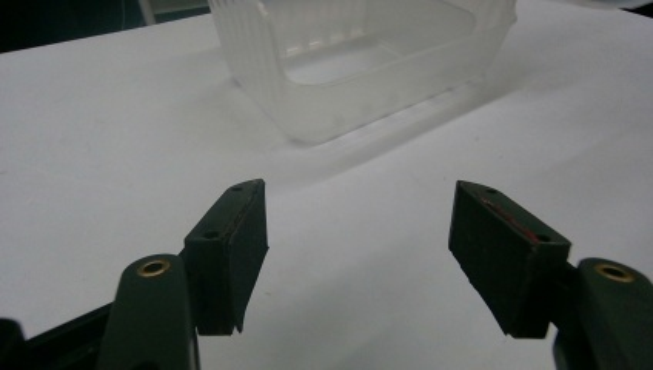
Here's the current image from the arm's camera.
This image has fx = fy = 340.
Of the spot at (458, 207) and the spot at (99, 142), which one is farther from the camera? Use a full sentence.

In terms of distance to the camera, between the spot at (99, 142) and the spot at (458, 207) the larger belongs to the spot at (99, 142).

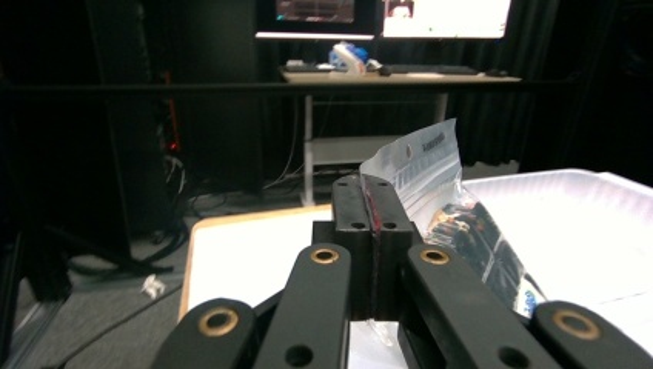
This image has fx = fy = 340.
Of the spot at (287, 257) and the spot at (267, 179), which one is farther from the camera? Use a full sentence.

In terms of distance to the camera, between the spot at (267, 179) and the spot at (287, 257) the larger belongs to the spot at (267, 179).

